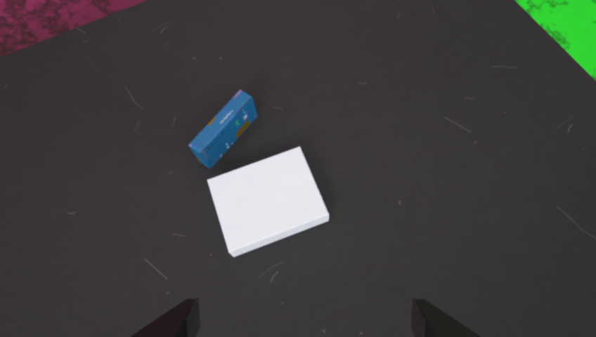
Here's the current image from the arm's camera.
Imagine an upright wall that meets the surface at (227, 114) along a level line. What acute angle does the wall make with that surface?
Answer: 90 degrees
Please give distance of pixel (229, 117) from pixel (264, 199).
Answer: 71 mm
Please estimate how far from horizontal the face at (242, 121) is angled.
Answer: 90 degrees
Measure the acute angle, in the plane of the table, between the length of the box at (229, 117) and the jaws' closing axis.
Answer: 54 degrees
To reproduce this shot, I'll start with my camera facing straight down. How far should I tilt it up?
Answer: 24 degrees
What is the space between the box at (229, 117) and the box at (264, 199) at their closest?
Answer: 16 mm
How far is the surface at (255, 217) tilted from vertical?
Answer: 90 degrees
